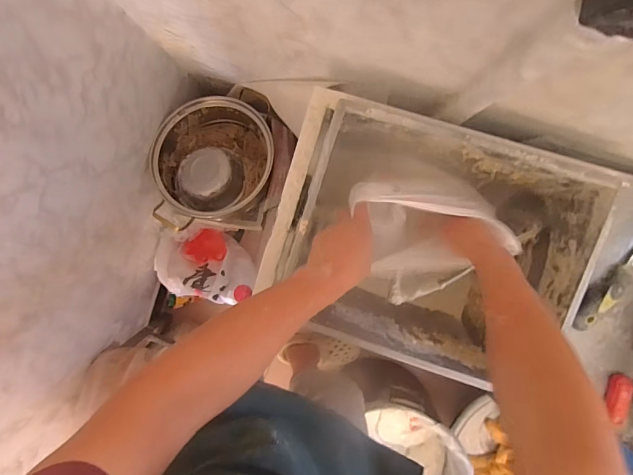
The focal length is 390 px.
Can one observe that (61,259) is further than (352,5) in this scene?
Yes

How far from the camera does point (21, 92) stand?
45.5cm

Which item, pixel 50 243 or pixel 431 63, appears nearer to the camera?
pixel 431 63

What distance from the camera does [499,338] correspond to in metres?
0.460

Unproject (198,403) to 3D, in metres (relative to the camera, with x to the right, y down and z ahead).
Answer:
(-0.110, 0.153, 0.347)

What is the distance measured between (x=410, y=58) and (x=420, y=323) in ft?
1.629

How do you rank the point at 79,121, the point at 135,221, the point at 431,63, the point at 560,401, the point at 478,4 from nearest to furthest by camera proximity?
the point at 478,4 < the point at 560,401 < the point at 431,63 < the point at 79,121 < the point at 135,221

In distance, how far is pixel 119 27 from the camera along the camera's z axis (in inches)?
23.81

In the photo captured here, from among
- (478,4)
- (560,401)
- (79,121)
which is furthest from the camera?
(79,121)

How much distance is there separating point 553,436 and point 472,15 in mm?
372

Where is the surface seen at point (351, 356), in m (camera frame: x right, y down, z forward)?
(0.104, 0.388, 1.293)

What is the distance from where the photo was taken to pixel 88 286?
0.799 meters

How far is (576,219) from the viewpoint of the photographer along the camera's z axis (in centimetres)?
60.6

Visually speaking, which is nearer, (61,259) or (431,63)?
(431,63)

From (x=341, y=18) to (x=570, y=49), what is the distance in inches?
8.56

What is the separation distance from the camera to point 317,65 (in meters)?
0.598

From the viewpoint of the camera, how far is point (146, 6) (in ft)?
1.821

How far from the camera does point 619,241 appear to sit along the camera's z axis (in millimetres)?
593

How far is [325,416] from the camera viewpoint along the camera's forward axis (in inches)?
27.49

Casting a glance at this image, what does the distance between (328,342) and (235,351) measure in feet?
2.974

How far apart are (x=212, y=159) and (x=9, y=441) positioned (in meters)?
0.692

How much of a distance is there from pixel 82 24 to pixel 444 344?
772mm

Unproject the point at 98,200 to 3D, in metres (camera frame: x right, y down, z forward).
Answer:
(-0.429, -0.073, 0.706)
